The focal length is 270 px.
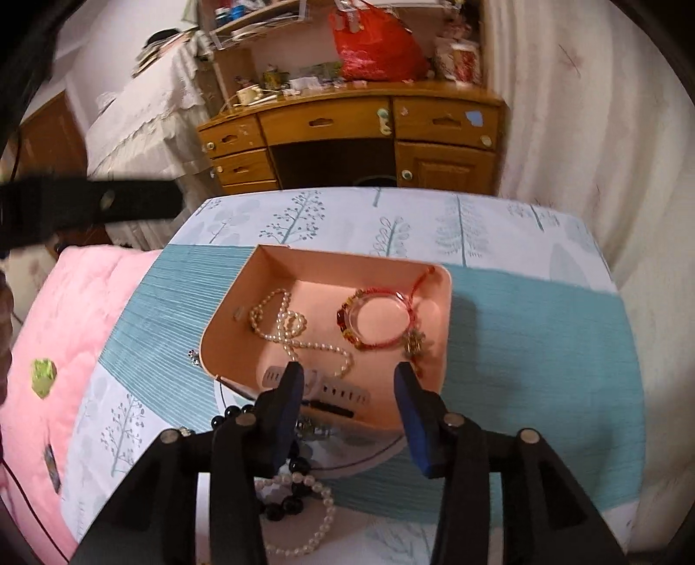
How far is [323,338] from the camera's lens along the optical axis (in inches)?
8.85

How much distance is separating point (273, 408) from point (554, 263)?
1.019 ft

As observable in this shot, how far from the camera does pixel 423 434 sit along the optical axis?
0.07m

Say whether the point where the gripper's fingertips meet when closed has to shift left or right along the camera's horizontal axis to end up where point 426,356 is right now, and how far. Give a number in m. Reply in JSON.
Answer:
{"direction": "right", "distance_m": 0.058}

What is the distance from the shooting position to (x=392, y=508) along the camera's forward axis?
5.36 inches

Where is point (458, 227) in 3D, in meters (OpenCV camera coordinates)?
(0.130, -0.085, 0.286)

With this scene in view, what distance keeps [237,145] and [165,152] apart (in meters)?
0.39

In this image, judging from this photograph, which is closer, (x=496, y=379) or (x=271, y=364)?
(x=496, y=379)

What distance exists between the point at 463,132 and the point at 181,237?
804 mm

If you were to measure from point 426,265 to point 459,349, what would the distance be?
0.07 meters

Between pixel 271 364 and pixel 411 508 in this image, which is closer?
pixel 411 508

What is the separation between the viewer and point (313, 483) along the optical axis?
144 millimetres

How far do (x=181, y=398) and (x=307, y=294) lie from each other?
0.539 feet

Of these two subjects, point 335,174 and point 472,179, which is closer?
point 472,179

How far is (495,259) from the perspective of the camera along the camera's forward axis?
250mm

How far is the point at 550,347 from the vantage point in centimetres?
18.2

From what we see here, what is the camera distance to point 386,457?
16.0 centimetres

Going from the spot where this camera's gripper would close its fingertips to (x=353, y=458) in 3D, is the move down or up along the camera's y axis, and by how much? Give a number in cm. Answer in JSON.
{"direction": "down", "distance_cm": 7.5}

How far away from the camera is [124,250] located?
684 millimetres

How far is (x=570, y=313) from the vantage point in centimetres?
19.5

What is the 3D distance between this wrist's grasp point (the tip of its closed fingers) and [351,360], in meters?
0.08

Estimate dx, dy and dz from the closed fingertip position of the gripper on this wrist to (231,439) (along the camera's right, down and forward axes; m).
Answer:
(-0.035, 0.004, -0.065)

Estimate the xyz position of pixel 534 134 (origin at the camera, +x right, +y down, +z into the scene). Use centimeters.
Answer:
(37.4, -33.1, 36.0)

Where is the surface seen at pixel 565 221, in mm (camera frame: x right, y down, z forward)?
(308, -111, 272)

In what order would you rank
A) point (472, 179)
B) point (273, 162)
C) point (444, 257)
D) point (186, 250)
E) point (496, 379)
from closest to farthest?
point (496, 379) → point (444, 257) → point (186, 250) → point (472, 179) → point (273, 162)

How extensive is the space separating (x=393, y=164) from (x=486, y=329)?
1.18m

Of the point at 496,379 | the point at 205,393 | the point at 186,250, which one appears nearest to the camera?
the point at 496,379
